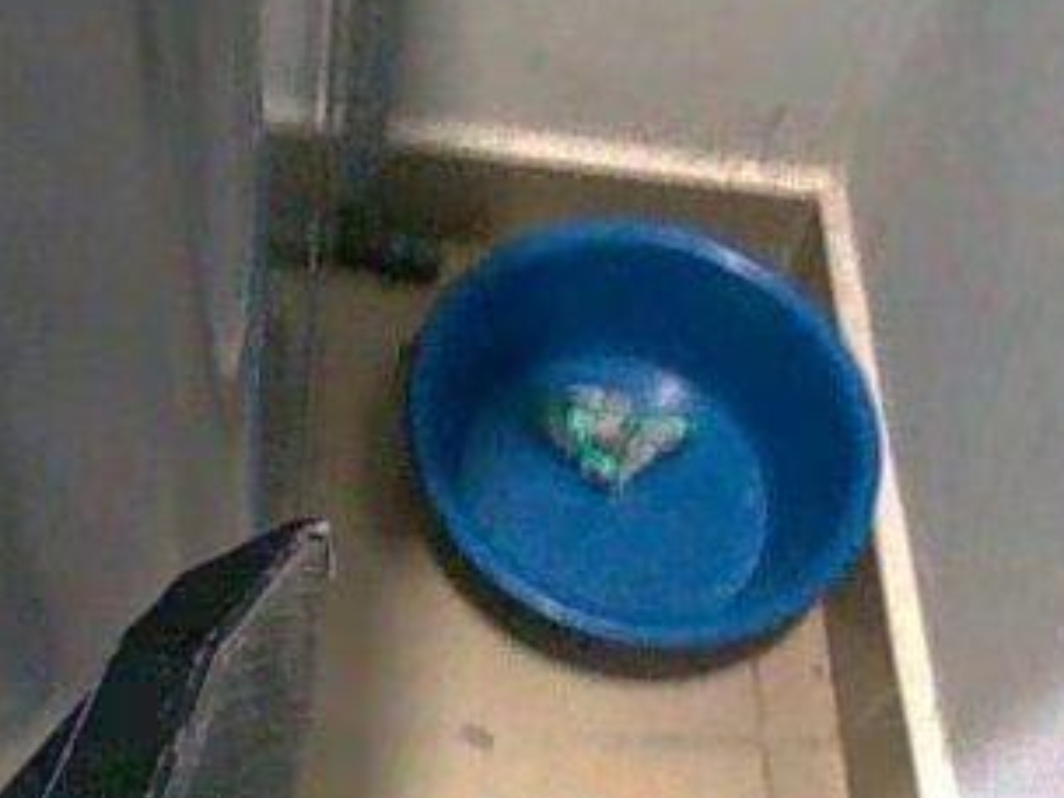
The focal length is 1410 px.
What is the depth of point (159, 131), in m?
0.164
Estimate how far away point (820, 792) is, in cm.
77.3
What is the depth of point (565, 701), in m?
0.778
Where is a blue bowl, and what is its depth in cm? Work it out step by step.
Pixel: (726, 540)
Edges: (411, 435), (876, 435)
Size in the image = 876 - 411 = 465 px
Real size ≈ 25.7 cm
Depth = focal length × real size / size in the image = 1410 × 25.7 / 465 = 77.9 cm
